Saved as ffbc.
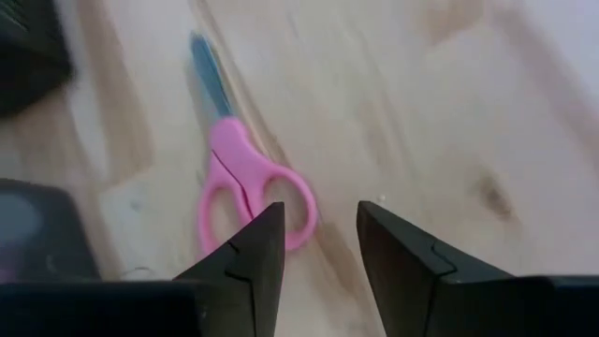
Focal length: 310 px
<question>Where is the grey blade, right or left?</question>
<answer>Left</answer>
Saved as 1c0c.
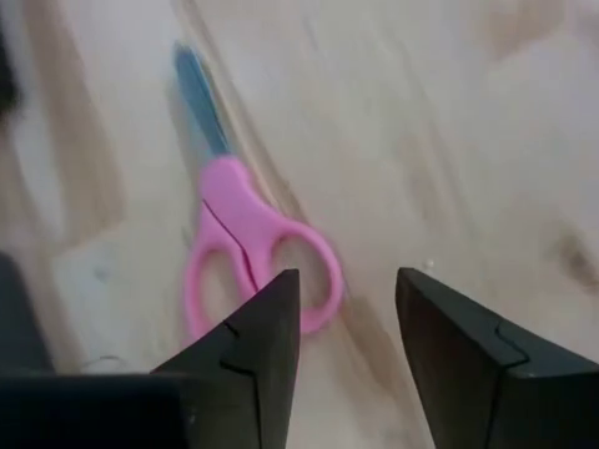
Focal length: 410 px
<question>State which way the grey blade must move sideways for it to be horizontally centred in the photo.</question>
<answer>Right</answer>
